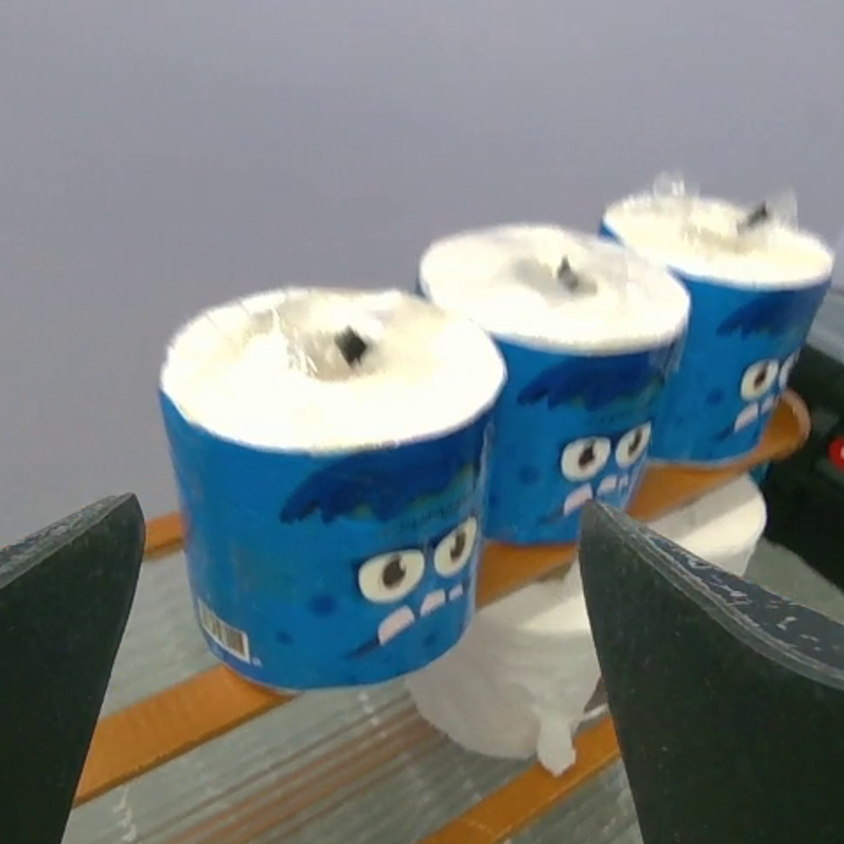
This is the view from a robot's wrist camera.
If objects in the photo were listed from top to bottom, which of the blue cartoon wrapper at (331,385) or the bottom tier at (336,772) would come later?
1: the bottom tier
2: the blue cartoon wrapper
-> 1: the bottom tier
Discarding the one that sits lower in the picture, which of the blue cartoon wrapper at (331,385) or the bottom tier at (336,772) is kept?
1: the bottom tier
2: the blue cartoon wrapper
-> 2: the blue cartoon wrapper
